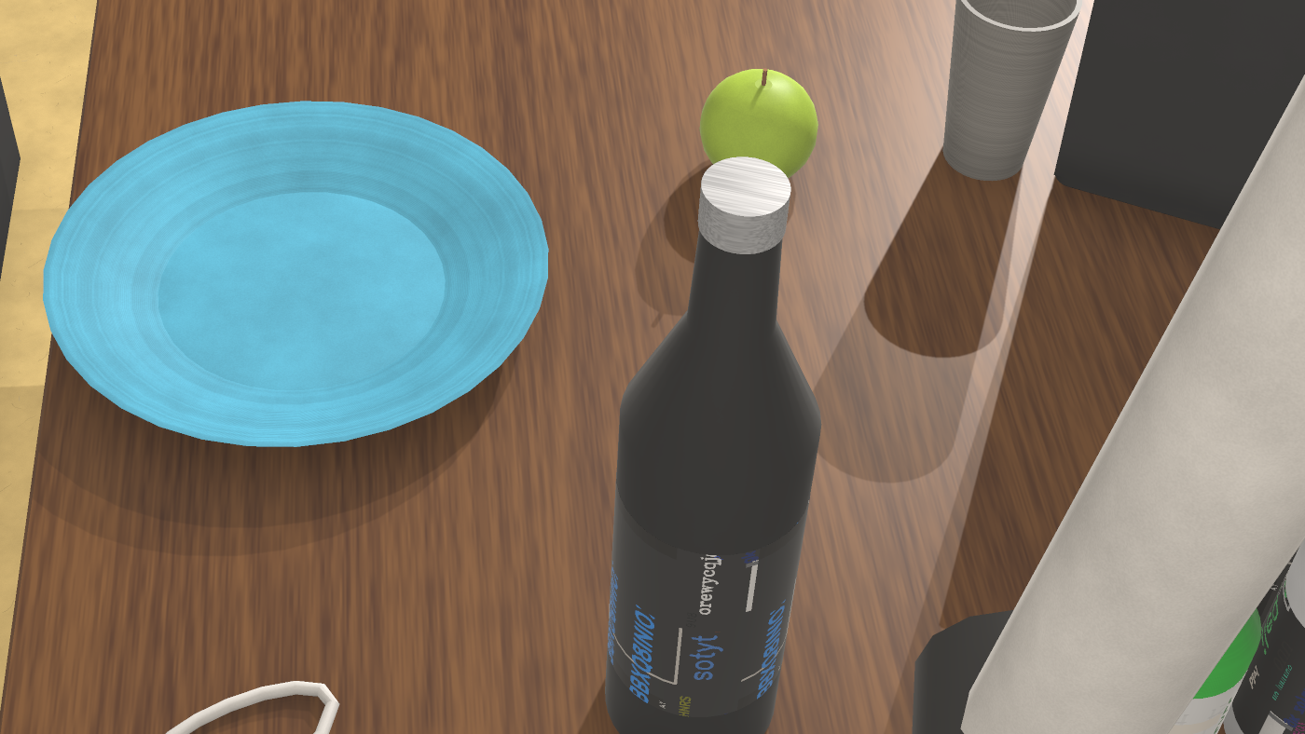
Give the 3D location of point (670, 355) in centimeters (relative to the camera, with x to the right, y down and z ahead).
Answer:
(0.7, -0.4, 69.8)

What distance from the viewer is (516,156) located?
1110mm

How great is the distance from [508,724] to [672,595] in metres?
0.138

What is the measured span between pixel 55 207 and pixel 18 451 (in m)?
0.382

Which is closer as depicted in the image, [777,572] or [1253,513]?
[1253,513]

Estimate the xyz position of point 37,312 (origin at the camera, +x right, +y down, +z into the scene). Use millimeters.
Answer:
(-690, -61, 2179)

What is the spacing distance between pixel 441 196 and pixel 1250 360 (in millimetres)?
651

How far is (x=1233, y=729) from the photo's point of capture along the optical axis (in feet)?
2.805

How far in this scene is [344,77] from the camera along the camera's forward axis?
1.151m

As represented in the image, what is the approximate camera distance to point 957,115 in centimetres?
109.2

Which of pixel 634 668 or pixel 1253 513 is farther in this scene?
pixel 634 668

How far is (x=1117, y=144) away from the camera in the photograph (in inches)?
41.97

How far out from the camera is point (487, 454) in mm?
956

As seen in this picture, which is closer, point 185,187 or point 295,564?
point 295,564

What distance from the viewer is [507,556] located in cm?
91.3

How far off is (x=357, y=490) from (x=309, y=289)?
138 mm

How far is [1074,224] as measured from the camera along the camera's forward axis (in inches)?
43.01
